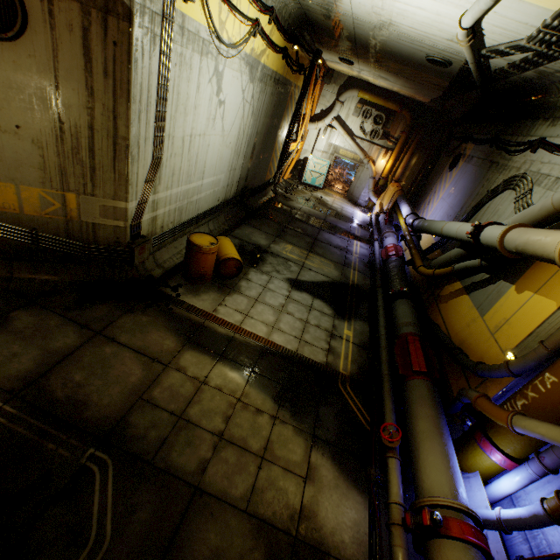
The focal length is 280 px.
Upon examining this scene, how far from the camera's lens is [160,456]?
13.4 feet

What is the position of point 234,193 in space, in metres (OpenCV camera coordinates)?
(-1.81, -3.46, 11.23)

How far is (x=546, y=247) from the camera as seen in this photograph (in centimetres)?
413

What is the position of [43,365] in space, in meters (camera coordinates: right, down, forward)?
(-3.89, 1.40, 4.61)

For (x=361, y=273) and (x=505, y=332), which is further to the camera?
(x=361, y=273)

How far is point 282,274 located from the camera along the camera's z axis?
9.37 m

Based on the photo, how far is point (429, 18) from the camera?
20.9 feet

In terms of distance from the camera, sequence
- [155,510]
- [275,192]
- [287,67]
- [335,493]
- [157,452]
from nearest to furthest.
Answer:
[155,510] → [157,452] → [335,493] → [287,67] → [275,192]

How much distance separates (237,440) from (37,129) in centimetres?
606

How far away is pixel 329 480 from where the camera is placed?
454 cm

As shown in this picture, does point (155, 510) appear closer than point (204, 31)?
Yes

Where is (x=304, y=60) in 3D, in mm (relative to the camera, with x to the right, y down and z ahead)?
(1128, -9914, 12664)

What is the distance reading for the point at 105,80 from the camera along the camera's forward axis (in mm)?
4473

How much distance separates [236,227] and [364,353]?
6.77m

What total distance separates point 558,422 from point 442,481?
1.93 meters

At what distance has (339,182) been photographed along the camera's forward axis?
24734 mm

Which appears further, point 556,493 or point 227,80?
point 227,80

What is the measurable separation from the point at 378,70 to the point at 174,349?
1551 cm

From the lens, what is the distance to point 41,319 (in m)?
5.26

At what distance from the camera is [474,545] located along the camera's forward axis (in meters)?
3.64

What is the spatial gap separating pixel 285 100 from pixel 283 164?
455 centimetres

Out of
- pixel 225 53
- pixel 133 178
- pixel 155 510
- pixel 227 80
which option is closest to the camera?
pixel 155 510

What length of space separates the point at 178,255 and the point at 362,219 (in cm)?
1340
